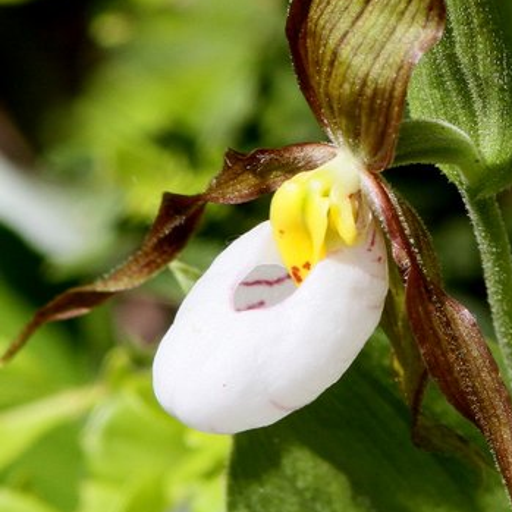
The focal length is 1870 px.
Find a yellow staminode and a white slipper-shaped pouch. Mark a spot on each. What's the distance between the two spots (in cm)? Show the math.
Yellow staminode: at (316, 214), depth ≈ 17.9 cm
White slipper-shaped pouch: at (269, 333), depth ≈ 17.4 cm
Difference in the image plane ≈ 1.2 cm
Depth difference = 17.9 - 17.4 = 0.5 cm
Straight-line distance = √(difference in the image plane² + depth difference²) = √(1.2² + 0.5²) = 1.3 cm
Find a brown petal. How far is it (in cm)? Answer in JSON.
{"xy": [480, 405], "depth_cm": 17.6}
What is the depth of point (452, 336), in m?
0.177
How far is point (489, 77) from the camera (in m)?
0.177
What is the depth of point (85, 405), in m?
0.255
